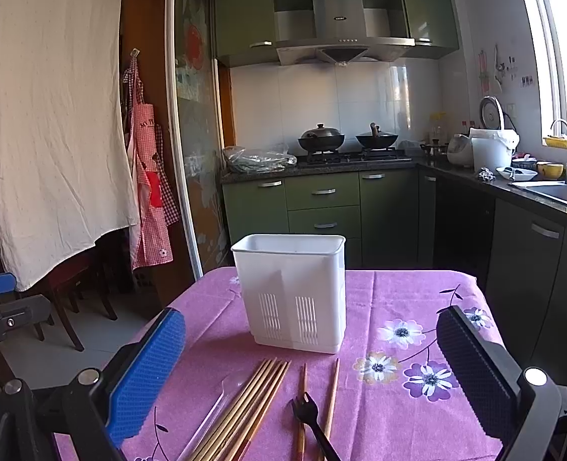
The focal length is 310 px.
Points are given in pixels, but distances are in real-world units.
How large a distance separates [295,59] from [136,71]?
4.046ft

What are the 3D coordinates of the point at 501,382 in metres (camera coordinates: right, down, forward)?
(0.057, 0.041, 0.060)

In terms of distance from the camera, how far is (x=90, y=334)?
166.9 cm

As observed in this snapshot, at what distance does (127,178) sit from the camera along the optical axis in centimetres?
128.7

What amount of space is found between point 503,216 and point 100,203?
1659mm

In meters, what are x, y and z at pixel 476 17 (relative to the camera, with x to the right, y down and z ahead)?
(1.284, -1.461, 1.416)

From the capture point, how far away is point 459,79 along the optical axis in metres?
1.804

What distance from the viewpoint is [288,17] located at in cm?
203.9

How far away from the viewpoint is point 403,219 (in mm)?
1933

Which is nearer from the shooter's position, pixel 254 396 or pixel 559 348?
pixel 254 396

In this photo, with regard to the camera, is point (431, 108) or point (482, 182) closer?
point (482, 182)

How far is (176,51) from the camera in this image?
131.7 cm

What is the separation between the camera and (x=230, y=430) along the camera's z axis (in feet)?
0.957

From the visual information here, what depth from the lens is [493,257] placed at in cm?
102.2

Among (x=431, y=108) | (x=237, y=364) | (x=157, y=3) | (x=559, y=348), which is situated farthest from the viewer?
(x=431, y=108)

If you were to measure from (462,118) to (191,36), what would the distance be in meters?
1.903

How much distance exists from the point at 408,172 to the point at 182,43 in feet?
5.092

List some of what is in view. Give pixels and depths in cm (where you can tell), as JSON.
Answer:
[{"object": "white cloth", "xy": [54, 96]}, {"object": "black fork", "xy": [325, 443], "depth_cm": 25.5}, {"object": "white slotted utensil holder", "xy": [292, 292], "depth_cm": 38.8}, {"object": "clear plastic spoon", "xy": [209, 418]}, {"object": "purple flowered tablecloth", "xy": [410, 423], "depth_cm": 26.7}]
